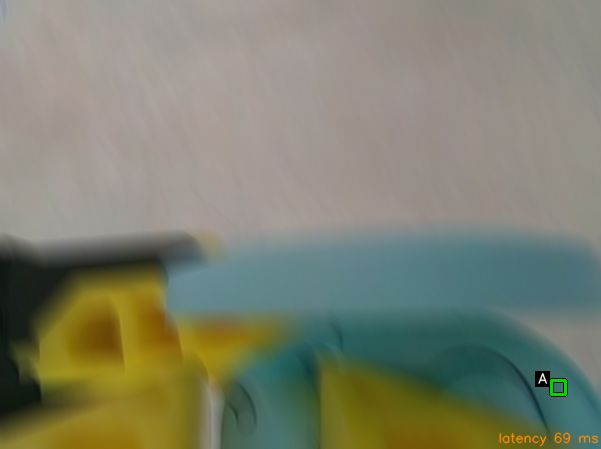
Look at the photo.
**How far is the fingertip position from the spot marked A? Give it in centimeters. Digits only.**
4.3

